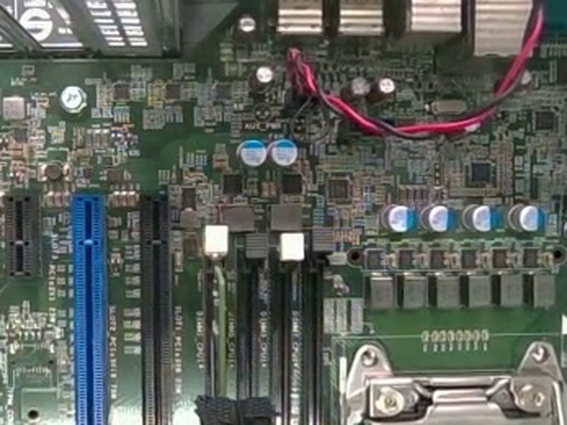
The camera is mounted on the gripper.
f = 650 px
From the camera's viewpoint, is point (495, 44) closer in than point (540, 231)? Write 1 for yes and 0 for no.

1

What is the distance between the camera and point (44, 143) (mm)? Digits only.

195

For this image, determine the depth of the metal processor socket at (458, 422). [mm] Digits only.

208

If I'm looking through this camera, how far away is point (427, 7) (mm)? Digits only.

183

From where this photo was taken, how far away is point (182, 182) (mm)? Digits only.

202

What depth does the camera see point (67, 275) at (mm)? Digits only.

197

